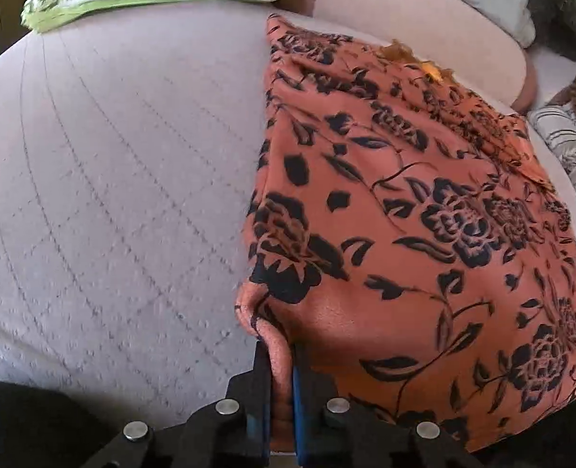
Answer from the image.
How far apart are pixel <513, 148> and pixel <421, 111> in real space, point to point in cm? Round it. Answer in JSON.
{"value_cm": 21}
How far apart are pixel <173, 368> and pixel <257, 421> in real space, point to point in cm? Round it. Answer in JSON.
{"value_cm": 6}
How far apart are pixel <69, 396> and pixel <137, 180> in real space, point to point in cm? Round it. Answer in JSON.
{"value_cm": 13}
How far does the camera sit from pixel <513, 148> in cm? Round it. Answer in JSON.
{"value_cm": 35}
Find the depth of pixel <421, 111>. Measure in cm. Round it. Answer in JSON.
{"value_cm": 29}
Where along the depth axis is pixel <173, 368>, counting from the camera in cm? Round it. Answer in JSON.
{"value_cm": 11}
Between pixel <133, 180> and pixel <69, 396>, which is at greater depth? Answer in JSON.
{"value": "pixel <133, 180>"}
